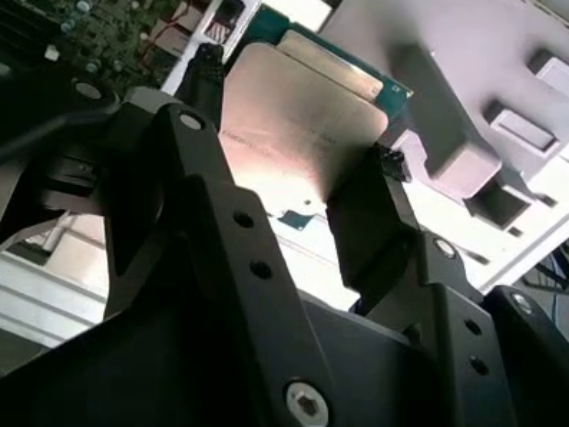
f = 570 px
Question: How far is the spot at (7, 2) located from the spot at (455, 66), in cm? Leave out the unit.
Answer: 31

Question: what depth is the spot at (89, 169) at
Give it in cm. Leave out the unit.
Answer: 10

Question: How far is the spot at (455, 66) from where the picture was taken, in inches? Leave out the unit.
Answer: 16

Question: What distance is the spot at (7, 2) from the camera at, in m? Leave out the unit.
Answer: 0.35

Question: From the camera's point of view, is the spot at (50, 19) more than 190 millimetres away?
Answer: yes

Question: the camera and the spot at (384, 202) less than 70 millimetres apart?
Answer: no

